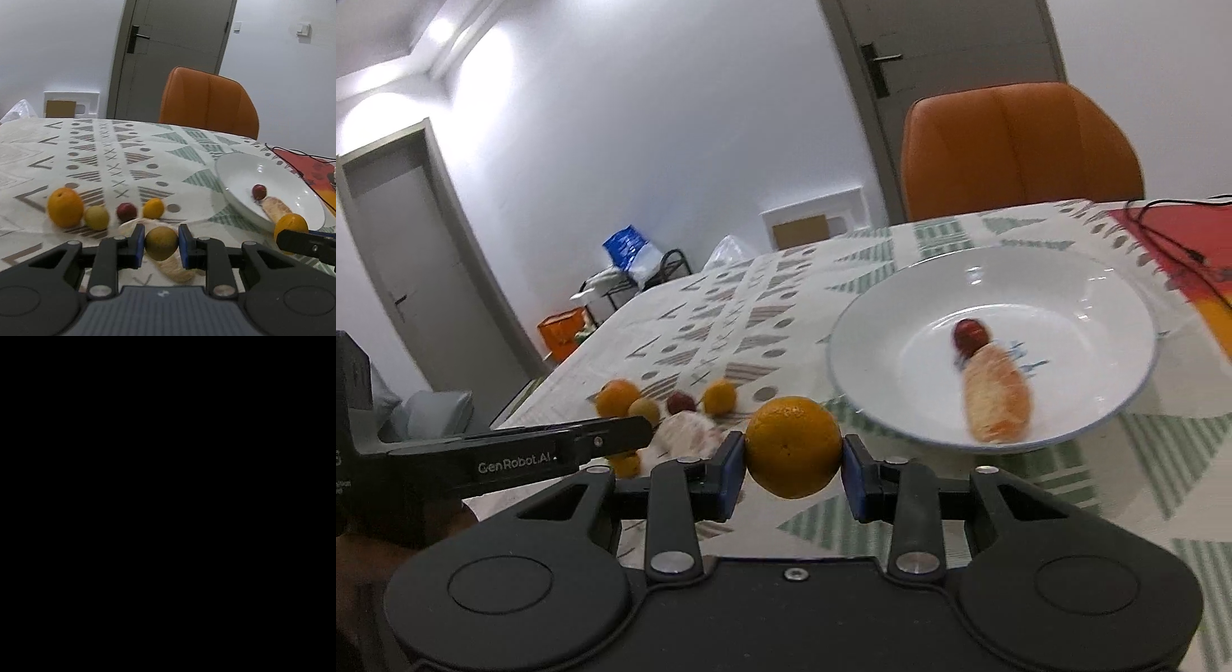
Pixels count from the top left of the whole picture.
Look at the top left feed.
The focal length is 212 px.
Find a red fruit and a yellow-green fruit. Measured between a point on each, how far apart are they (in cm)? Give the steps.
Red fruit: at (127, 211), depth ~ 22.4 cm
Yellow-green fruit: at (97, 218), depth ~ 20.7 cm
Offset across the image ~ 2.9 cm
Depth offset = 22.4 - 20.7 = 1.7 cm
Distance = sqrt(offset across the image**2 + depth offset**2) = sqrt(2.9**2 + 1.7**2) = 3.4 cm
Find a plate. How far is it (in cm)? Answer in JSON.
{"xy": [232, 168], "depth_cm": 35.1}
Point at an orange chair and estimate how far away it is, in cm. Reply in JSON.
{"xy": [209, 100], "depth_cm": 81.8}
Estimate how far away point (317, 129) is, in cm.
82.1
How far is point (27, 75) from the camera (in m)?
1.255
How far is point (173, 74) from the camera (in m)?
0.703
